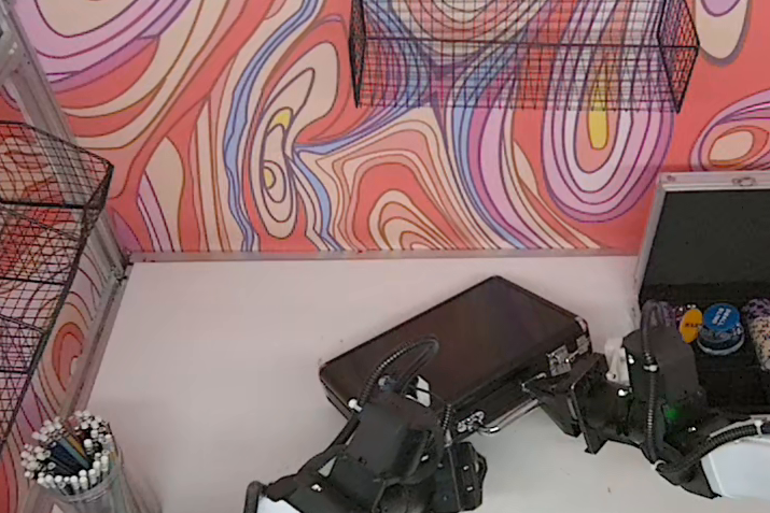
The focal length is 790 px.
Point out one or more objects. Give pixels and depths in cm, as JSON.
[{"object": "silver aluminium poker case", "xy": [723, 247], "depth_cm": 105.4}]
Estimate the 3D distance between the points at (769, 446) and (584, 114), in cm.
60.4
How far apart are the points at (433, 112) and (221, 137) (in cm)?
29.8
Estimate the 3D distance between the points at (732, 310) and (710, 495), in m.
0.45
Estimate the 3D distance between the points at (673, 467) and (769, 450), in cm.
11.0
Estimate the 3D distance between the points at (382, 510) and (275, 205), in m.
0.65
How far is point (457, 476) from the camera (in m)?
0.76
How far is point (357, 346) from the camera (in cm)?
92.9
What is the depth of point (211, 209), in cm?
118.8
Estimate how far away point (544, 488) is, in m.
0.97
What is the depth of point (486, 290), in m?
1.13
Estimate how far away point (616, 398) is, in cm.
83.1
